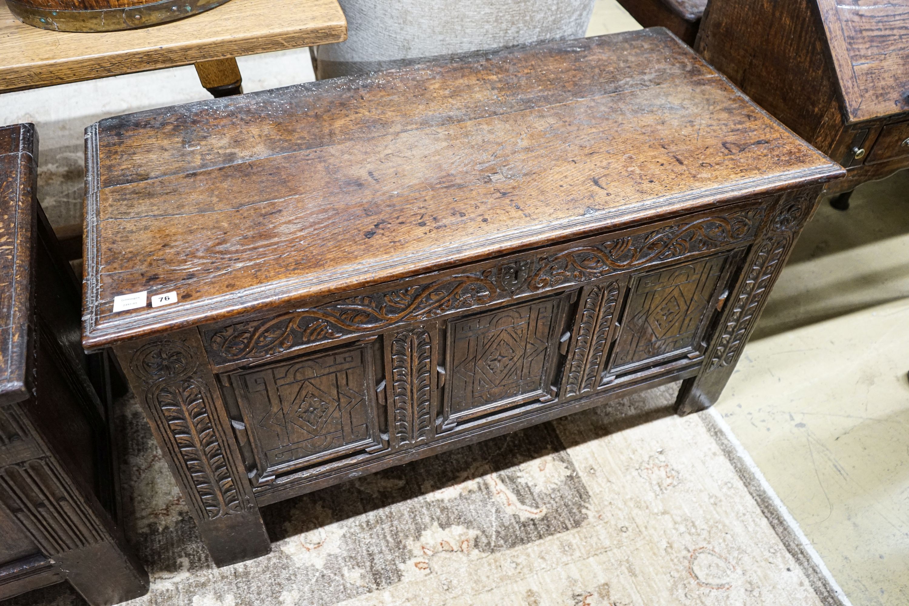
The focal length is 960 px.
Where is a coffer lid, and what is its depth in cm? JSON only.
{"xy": [410, 175], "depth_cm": 151.5}
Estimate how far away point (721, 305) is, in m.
1.764
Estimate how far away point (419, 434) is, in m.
1.703
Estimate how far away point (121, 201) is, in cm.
145.1
